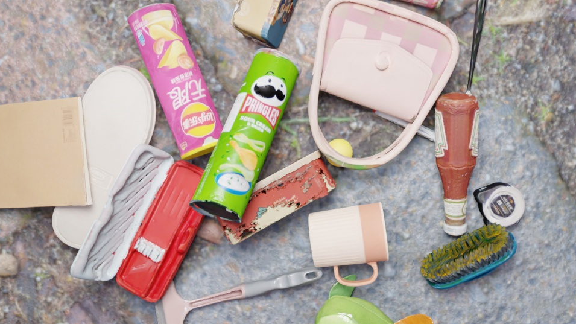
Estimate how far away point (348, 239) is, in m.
0.757
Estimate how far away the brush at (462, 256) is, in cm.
80.8
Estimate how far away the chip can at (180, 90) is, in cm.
77.7
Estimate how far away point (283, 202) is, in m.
0.748
